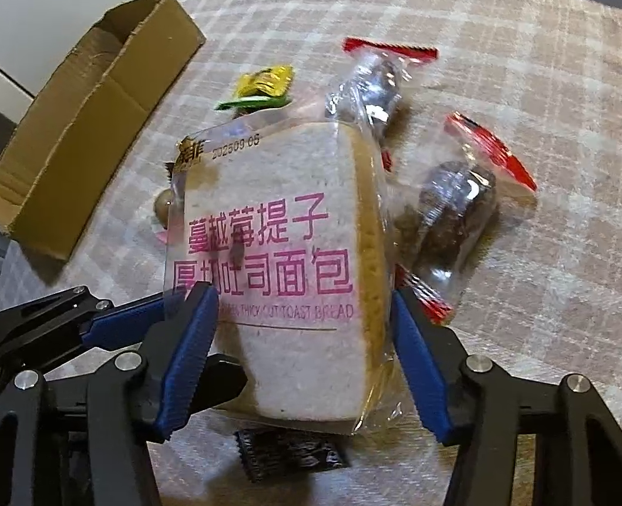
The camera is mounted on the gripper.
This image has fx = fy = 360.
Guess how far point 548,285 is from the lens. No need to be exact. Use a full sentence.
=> Measured from the camera, point 548,285 is 13 cm away.
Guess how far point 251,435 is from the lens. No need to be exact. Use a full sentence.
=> Measured from the camera, point 251,435 is 15 cm away.
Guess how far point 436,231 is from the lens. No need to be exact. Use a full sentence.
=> Measured from the camera, point 436,231 is 14 cm away.
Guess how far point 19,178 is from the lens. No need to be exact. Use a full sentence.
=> Measured from the camera, point 19,178 is 31 cm away.
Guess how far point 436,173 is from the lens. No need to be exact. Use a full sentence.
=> Measured from the camera, point 436,173 is 14 cm away.
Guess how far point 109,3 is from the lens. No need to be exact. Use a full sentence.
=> Measured from the camera, point 109,3 is 34 cm away.
